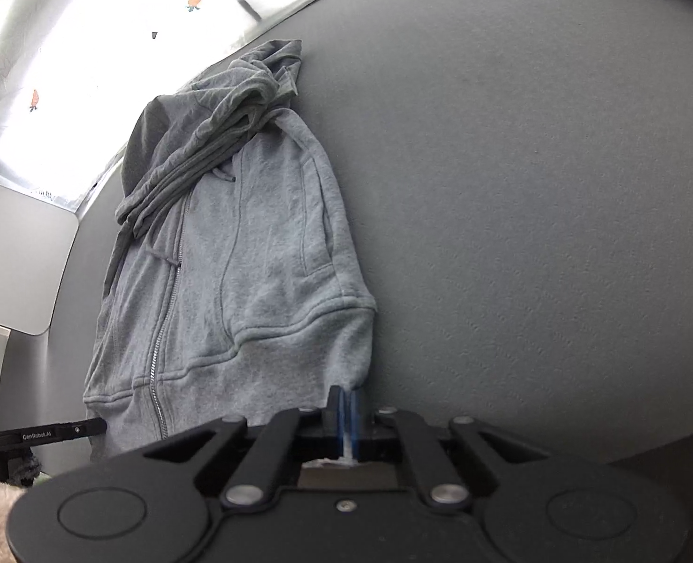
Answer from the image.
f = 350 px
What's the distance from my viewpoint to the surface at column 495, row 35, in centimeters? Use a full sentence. The surface at column 495, row 35 is at a depth of 22.6 cm.
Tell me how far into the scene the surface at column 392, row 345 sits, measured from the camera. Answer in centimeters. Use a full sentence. The depth of the surface at column 392, row 345 is 17.2 cm.
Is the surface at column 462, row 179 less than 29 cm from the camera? yep
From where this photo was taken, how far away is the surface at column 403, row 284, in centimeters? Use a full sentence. In this image, the depth of the surface at column 403, row 284 is roughly 18.3 cm.
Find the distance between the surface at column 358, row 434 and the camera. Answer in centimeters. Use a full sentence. The surface at column 358, row 434 sits 9.5 cm from the camera.
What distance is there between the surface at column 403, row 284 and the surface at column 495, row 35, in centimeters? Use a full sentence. The actual distance between the surface at column 403, row 284 and the surface at column 495, row 35 is close to 23.9 cm.
